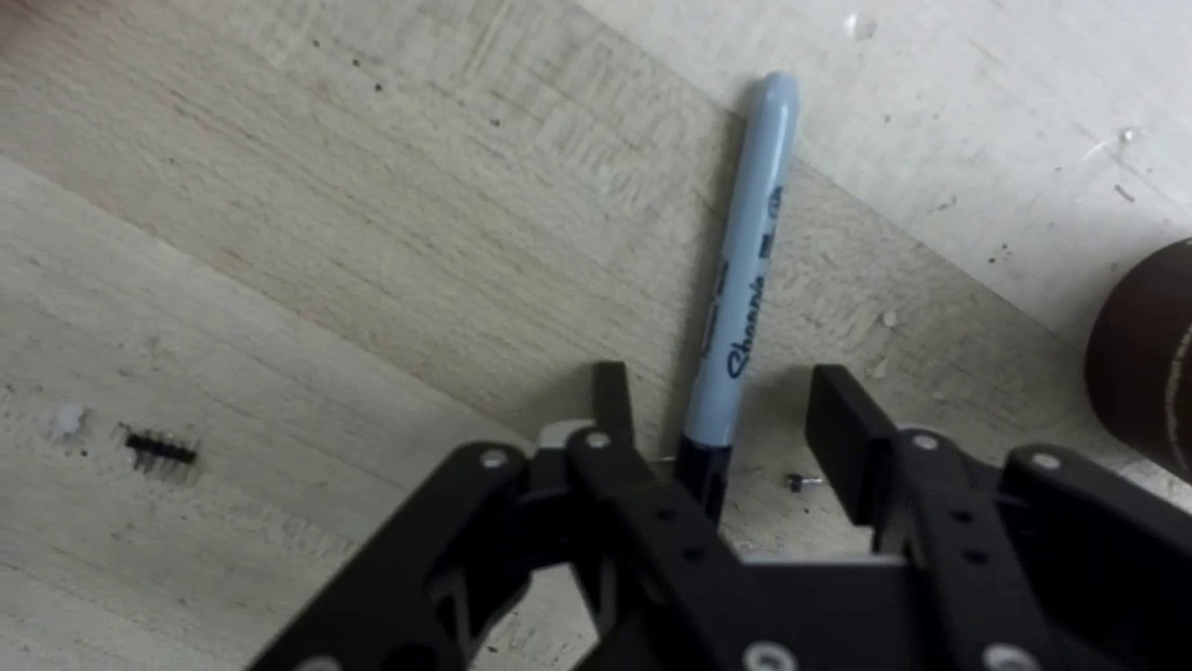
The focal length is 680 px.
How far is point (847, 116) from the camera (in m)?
0.162
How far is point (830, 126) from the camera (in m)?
0.162
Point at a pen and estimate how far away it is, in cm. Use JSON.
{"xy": [705, 444], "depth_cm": 16.6}
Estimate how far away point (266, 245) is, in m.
0.156
